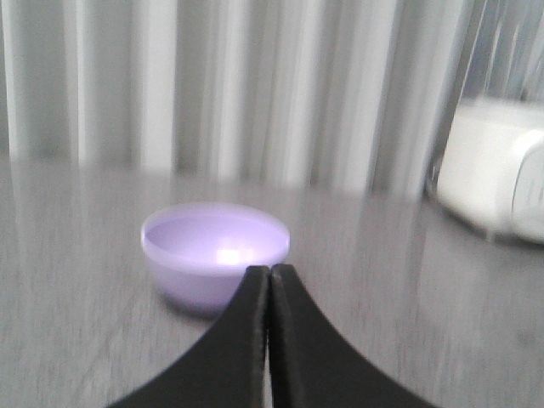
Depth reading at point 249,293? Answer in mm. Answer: The depth is 98mm.
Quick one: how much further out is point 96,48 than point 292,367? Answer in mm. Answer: Around 665mm, I think.
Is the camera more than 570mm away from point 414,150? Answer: Yes
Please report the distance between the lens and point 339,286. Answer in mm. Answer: Approximately 442mm.
